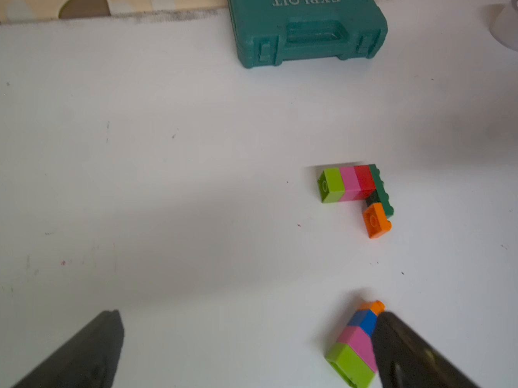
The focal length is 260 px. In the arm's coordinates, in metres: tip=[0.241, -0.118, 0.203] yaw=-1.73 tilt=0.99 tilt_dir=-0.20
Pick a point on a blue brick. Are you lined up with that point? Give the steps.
Blue brick: at (365, 318)
Spot straight below the gripper: (234, 332)
Gap right in the image ≈ 0.128 m
Gap up in the image ≈ 0.010 m
Image right, in the arm's axes = (cos(yaw), sin(yaw)) = (cos(-1.73), sin(-1.73)) = (-0.159, -0.987)
Image up, in the arm's axes = (-sin(yaw), cos(yaw)) = (0.987, -0.159)
Move = gap right * image right + gap up * image up = 0.128 * (-0.159, -0.987) + 0.010 * (0.987, -0.159) = (-0.010, -0.128) m
Target = tip + move = (0.241, -0.118) + (-0.010, -0.128) = (0.231, -0.246) m
Length of the move = sqrt((-0.010)^2 + (-0.128)^2) = 0.128 m
Lined up (within 0.02 m)? 0.128 >= 0.02, so no
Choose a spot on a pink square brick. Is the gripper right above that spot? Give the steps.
Pink square brick: at (352, 188)
Spot straight below the gripper: (234, 332)
Gap right in the image ≈ 0.136 m
Gap up in the image ≈ 0.138 m
Image right, in the arm's axes = (cos(yaw), sin(yaw)) = (cos(-1.73), sin(-1.73)) = (-0.159, -0.987)
Image up, in the arm's axes = (-sin(yaw), cos(yaw)) = (0.987, -0.159)
Move = gap right * image right + gap up * image up = 0.136 * (-0.159, -0.987) + 0.138 * (0.987, -0.159) = (0.115, -0.156) m
Target = tip + move = (0.241, -0.118) + (0.115, -0.156) = (0.356, -0.274) m
Length of the move = sqrt(0.115^2 + (-0.156)^2) = 0.194 m
Lined up (within 0.02 m)? 0.194 >= 0.02, so no
